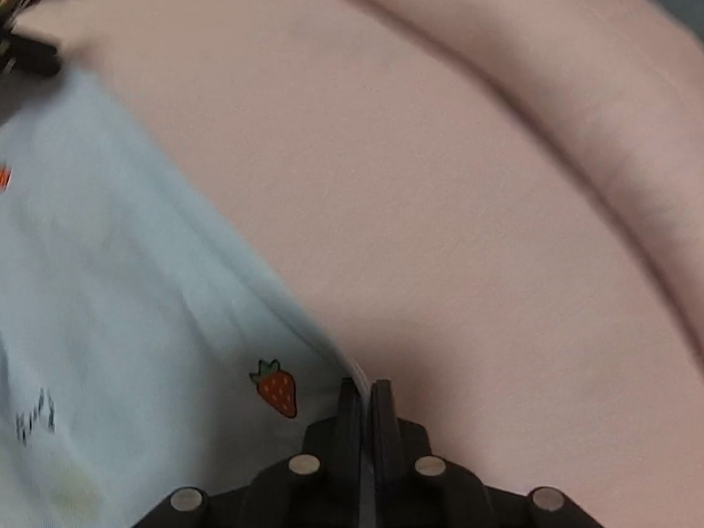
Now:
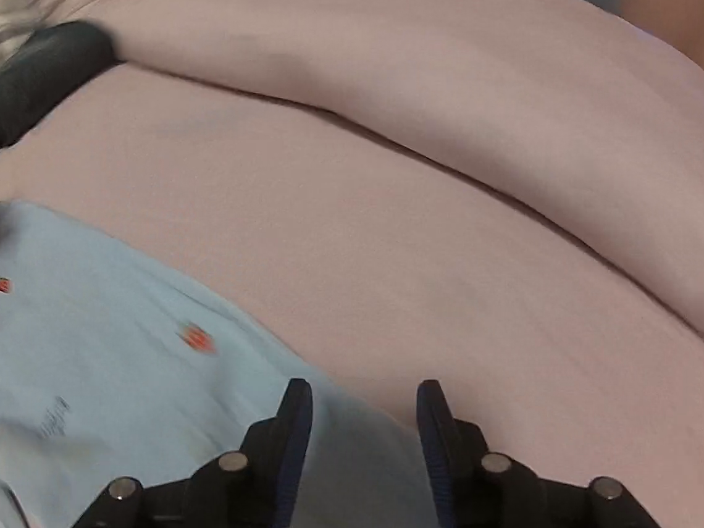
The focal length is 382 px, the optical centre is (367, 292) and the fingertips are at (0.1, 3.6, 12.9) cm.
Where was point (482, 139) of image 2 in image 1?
[661, 200]
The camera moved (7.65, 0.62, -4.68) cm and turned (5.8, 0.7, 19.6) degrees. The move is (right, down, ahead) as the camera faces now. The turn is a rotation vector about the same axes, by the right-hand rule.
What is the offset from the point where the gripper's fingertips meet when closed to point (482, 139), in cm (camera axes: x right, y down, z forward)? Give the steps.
Same point in image 1: (661, 200)
Lens distortion: too large to triangulate
Estimated depth ≈ 25.3 cm
Right of the camera ≈ 8.3 cm
Down from the camera ≈ -11.1 cm
Offset = (right, down, depth) − fingertips = (8.3, -11.1, 25.3) − (0.1, 3.6, 12.9) = (8.2, -14.7, 12.4) cm
Between the fingers? no
